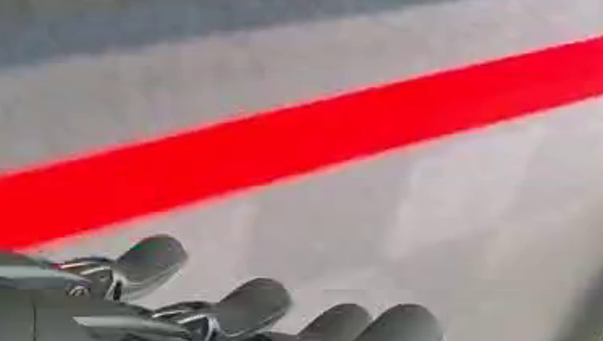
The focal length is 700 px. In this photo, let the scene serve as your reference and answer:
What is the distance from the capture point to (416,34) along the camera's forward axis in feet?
5.865

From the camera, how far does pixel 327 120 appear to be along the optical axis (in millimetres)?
521

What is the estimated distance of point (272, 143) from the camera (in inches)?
19.89

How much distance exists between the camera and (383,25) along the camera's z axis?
1715 millimetres

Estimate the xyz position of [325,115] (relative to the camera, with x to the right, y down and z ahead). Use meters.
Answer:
(0.017, -0.041, 0.521)

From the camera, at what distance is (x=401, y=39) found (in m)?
1.777

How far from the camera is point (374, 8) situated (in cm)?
167.1

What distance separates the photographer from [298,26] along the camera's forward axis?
160.8 centimetres

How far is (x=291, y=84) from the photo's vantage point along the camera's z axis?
5.655ft

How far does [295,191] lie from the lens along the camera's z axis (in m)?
1.933
